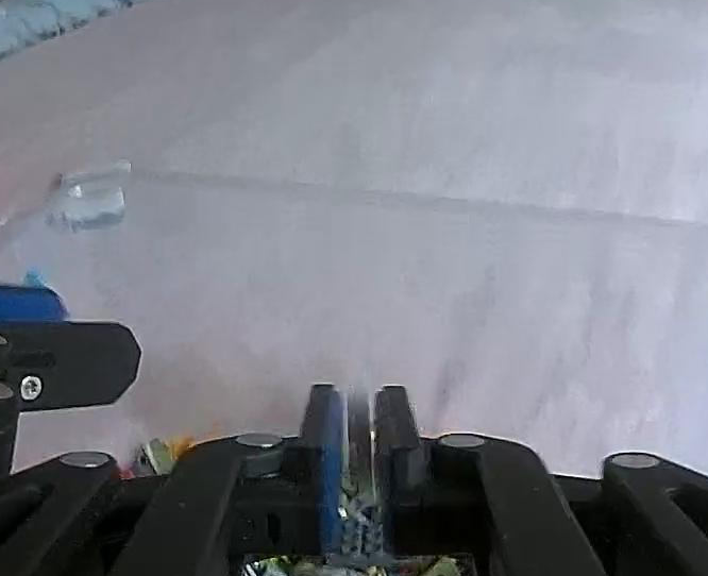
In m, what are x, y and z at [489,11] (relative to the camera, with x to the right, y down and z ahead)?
(0.194, -0.392, 1.071)

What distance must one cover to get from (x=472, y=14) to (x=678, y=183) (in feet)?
1.742

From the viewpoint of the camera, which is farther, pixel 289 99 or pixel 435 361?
pixel 289 99

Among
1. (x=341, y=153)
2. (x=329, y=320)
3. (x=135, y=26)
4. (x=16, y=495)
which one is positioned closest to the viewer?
(x=16, y=495)

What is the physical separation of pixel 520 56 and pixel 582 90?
0.122m

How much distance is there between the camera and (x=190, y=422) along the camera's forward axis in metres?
0.400

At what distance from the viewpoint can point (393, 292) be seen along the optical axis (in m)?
0.493

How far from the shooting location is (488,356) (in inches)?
17.33

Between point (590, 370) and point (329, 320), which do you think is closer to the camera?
point (590, 370)

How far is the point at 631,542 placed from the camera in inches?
3.10

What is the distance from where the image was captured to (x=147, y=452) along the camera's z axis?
37.4cm

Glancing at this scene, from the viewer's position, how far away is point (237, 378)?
43.1 centimetres

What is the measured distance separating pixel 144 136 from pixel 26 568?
0.704 m

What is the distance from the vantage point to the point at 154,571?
0.068m

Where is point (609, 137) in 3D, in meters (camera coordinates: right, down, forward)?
(0.236, -0.136, 0.696)

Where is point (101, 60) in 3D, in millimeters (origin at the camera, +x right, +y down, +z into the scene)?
(-335, -296, 979)

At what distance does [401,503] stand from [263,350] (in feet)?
1.174

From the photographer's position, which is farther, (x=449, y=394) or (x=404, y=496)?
(x=449, y=394)

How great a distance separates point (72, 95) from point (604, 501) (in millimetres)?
884

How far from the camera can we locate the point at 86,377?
0.168 m

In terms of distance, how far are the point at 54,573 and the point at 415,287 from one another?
43.5 cm

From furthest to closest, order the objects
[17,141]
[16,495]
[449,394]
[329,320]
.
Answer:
1. [17,141]
2. [329,320]
3. [449,394]
4. [16,495]

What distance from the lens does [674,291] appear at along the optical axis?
47.9 cm
